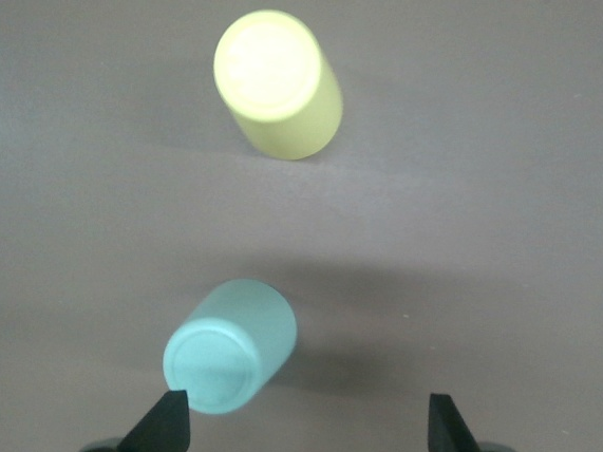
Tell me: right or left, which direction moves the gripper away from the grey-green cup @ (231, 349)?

right

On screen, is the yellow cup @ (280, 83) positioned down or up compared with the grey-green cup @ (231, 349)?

up

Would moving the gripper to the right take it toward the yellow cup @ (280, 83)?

no

